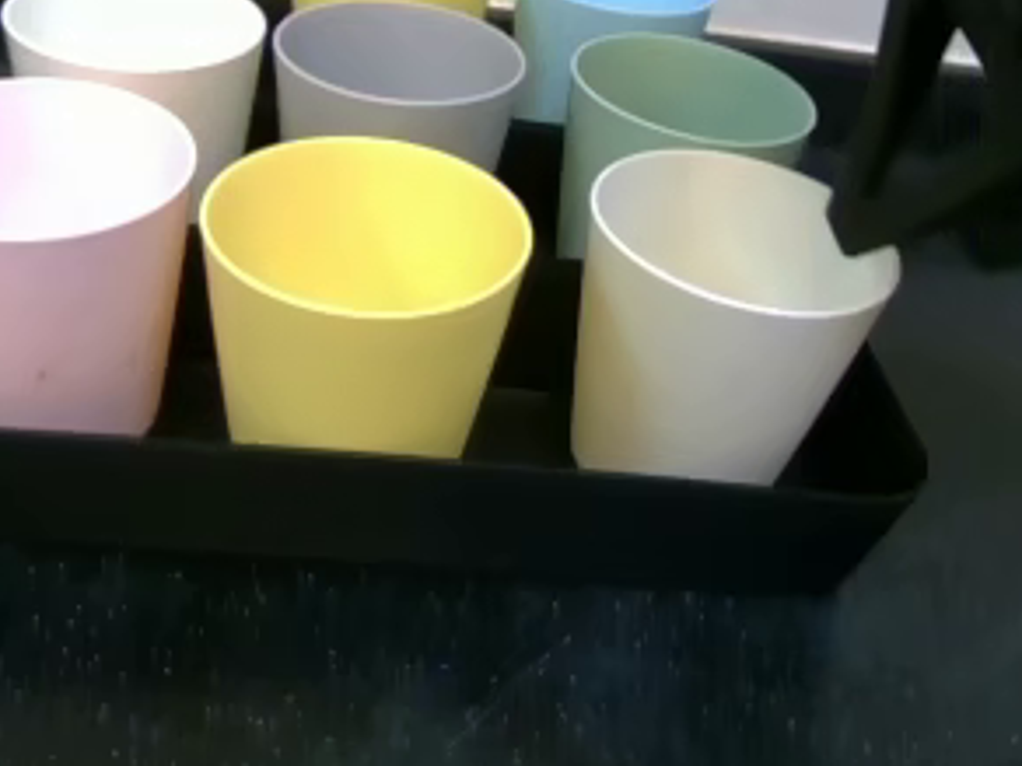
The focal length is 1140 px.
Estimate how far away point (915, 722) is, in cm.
27.1
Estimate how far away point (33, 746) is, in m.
0.24
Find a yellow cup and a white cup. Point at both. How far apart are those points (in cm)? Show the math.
Yellow cup: pixel (369, 239), depth ≈ 32.0 cm
White cup: pixel (733, 306), depth ≈ 26.4 cm
Difference in the image plane ≈ 9.0 cm
Depth difference = 32.0 − 26.4 = 5.6 cm
Total distance = √(difference in the image plane² + depth difference²) = √(9.0² + 5.6²) = 10.6 cm
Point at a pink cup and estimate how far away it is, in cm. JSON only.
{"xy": [26, 169], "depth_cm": 31.6}
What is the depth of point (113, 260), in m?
0.26
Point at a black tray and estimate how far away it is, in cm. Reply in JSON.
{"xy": [502, 512], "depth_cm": 28.0}
